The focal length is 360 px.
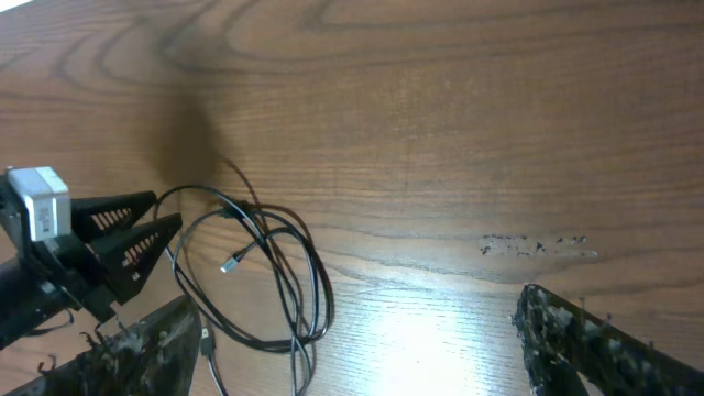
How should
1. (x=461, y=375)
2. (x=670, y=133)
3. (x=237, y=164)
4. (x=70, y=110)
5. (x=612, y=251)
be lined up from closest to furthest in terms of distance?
(x=670, y=133)
(x=612, y=251)
(x=461, y=375)
(x=237, y=164)
(x=70, y=110)

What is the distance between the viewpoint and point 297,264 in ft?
1.198

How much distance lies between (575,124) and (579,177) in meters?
0.038

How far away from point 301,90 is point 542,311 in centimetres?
30.3

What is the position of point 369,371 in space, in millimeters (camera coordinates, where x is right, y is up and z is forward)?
(20, -171, 346)

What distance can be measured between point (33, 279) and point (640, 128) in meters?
0.458

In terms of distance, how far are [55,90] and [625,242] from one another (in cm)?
67.7

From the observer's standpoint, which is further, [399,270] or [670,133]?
[399,270]

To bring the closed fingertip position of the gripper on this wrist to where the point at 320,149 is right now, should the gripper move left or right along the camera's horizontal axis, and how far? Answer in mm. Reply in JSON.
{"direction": "left", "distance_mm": 26}

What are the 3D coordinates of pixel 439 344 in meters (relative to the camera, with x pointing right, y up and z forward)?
(0.080, -0.132, 0.315)

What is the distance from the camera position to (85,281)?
28.2cm

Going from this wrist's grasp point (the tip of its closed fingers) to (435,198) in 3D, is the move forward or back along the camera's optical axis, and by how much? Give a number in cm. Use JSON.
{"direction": "forward", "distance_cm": 20.7}

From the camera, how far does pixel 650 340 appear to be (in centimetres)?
25.2

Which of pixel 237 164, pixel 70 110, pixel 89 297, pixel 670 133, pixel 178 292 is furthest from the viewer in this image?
pixel 70 110

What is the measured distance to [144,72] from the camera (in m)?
0.420

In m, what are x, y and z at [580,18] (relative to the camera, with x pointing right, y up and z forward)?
(0.162, 0.125, 0.247)

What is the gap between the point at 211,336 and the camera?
427 mm

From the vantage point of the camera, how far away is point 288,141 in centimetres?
35.3

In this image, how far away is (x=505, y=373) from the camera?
29.5 cm

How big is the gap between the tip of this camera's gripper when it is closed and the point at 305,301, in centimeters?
28.5

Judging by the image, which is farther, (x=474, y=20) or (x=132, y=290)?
(x=132, y=290)

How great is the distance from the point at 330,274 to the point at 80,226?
0.233m

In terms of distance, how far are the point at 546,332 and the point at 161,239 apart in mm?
346

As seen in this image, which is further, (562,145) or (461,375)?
(461,375)

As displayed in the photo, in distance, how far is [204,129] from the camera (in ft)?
1.294

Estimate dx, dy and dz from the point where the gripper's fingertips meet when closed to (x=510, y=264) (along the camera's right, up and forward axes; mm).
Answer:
(130, -20, 189)

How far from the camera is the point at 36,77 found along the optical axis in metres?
0.507
